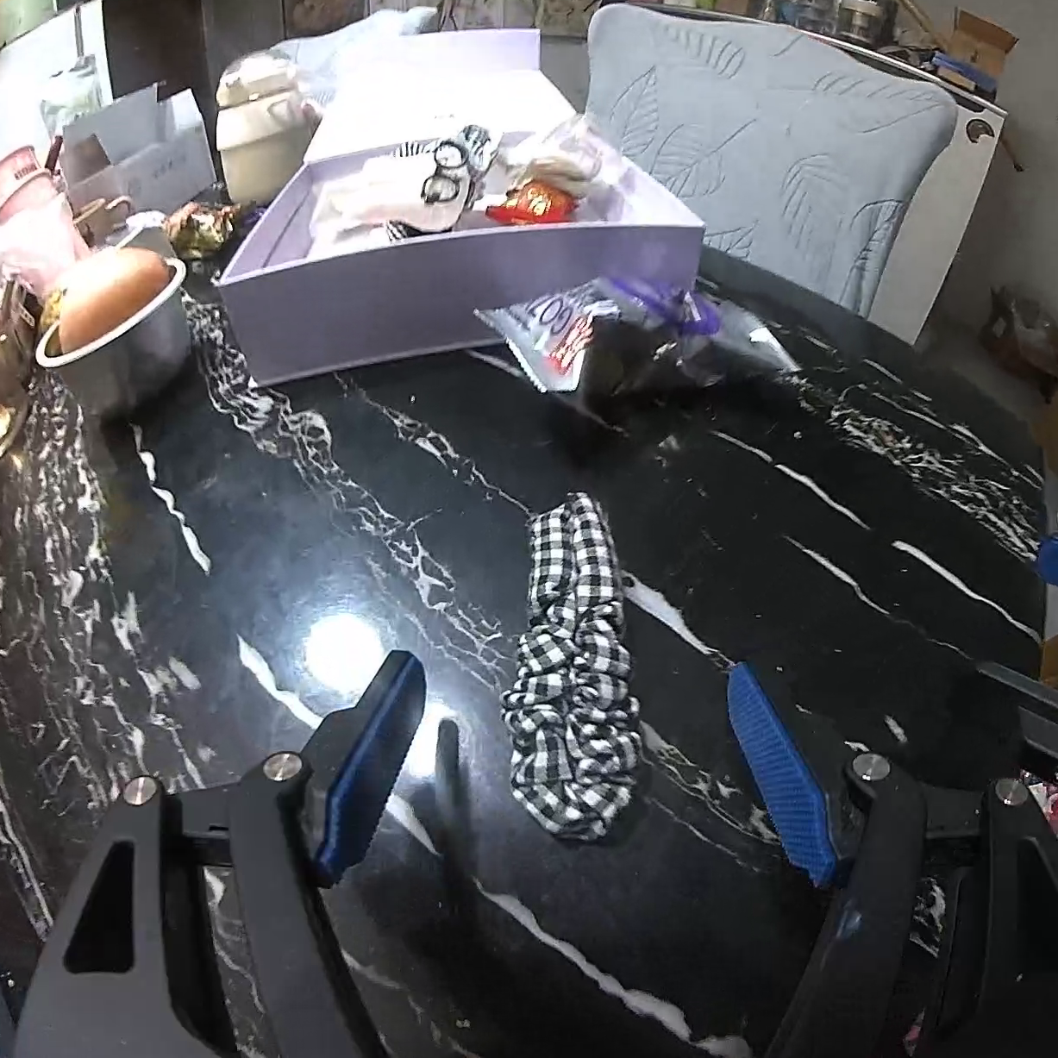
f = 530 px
What's the grasp width for the black-and-white checked scrunchie at (x=574, y=670) (millimeters)? Roughly is fine. Reply in plain English. -> The width of the black-and-white checked scrunchie at (x=574, y=670) is 28 mm.
What's farther from the viewpoint: the black-and-white checked scrunchie at (x=574, y=670) or the blue cover at (x=764, y=145)? Reply in plain English. -> Of the pair the black-and-white checked scrunchie at (x=574, y=670) and the blue cover at (x=764, y=145), the one farther out is the blue cover.
what is distance between the crumpled foil snack bag at (x=634, y=341) and the lavender box at (x=453, y=291)
(in millimeters) Roughly is fine. Reply in plain English. -> A straight line from the crumpled foil snack bag at (x=634, y=341) to the lavender box at (x=453, y=291) would be 84 mm long.
If I'm looking through this camera, how far away is the crumpled foil snack bag at (x=634, y=341) (millimeters)? Roughly is fine. Reply in plain English. -> The crumpled foil snack bag at (x=634, y=341) sits 190 mm from the camera.
Is it the black marble table at (x=314, y=541) or the lavender box at (x=453, y=291) that's closer to the camera? Reply in plain English. -> For the black marble table at (x=314, y=541) versus the lavender box at (x=453, y=291), closer to the camera is the black marble table.
